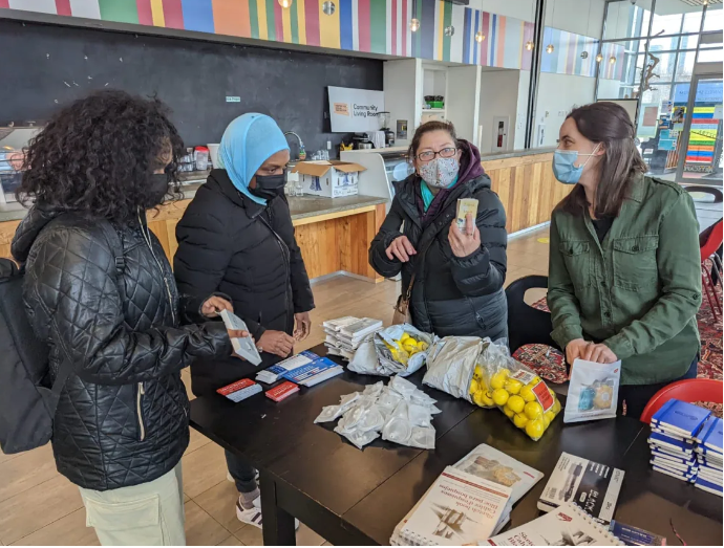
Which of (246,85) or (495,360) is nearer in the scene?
(495,360)

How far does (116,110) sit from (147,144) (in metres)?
0.10

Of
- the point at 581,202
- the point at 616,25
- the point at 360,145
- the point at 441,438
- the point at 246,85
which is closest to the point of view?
the point at 441,438

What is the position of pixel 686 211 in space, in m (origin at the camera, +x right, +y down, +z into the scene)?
(0.97, -0.19, 1.49)

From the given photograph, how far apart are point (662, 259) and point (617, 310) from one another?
0.68 feet

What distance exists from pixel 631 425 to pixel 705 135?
401 inches

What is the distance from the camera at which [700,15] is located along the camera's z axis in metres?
8.87

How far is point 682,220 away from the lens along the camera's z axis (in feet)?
4.83

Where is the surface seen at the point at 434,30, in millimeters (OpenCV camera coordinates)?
(844, -2818, 5766)

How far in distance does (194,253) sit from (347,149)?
416 cm

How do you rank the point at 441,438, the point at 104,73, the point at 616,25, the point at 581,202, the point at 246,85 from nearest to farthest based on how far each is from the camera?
1. the point at 441,438
2. the point at 581,202
3. the point at 104,73
4. the point at 246,85
5. the point at 616,25

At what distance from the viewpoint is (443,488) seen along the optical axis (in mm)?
1078

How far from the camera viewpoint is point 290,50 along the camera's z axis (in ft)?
16.4

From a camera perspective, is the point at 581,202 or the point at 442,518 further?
the point at 581,202

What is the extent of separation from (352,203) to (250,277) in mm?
2830

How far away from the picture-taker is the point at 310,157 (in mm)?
5359

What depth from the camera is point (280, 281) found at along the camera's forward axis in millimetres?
1888

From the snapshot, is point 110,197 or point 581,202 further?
point 581,202

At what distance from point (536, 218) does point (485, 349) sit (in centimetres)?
653

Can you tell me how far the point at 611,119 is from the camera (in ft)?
5.08

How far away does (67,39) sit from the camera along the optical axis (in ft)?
11.7

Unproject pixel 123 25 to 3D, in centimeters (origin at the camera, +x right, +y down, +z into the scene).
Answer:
(-170, -177, 354)

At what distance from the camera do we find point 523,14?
7312 millimetres
